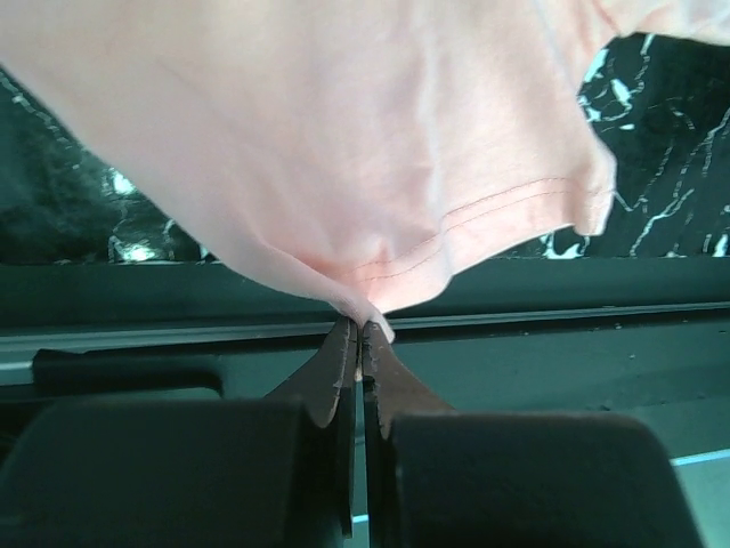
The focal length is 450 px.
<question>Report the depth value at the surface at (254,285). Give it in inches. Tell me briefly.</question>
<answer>7.4 inches from the camera.</answer>
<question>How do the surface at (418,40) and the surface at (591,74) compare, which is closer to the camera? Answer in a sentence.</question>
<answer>The nearer one is the surface at (418,40).</answer>
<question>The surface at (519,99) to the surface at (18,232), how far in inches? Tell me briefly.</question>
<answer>About 7.4 inches, straight-line.</answer>
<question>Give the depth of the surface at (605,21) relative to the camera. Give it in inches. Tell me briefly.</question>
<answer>Approximately 6.6 inches.</answer>
